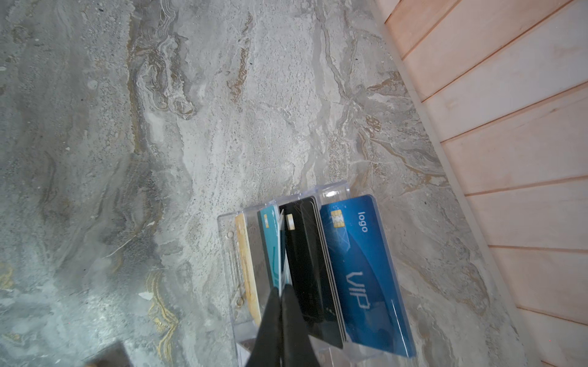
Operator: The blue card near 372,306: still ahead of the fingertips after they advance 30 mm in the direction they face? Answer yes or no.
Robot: no
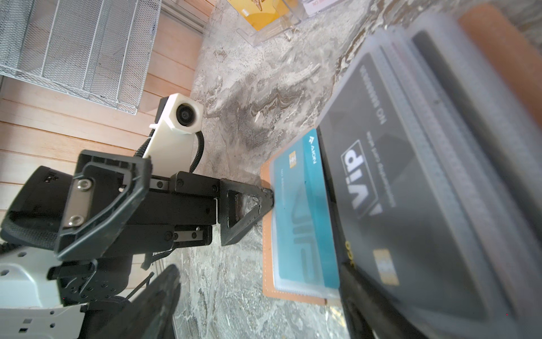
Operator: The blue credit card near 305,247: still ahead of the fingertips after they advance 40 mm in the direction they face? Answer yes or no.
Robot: no
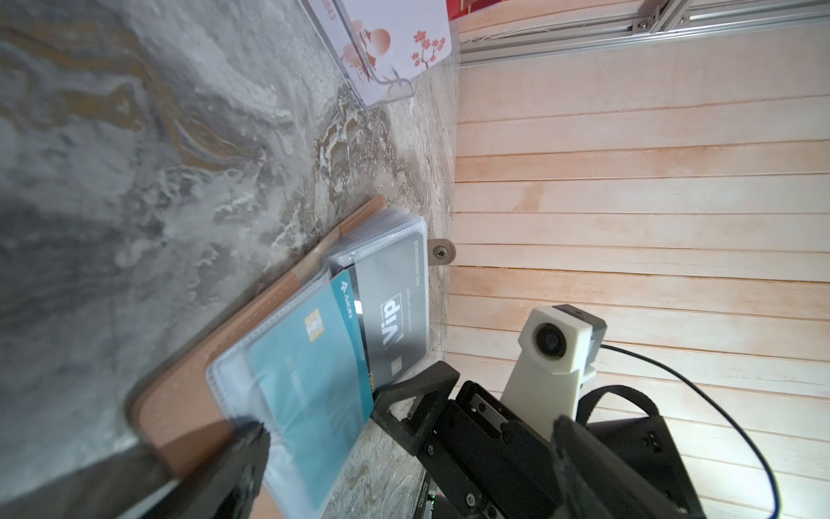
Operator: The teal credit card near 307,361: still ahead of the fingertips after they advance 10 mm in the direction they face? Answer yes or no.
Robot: yes
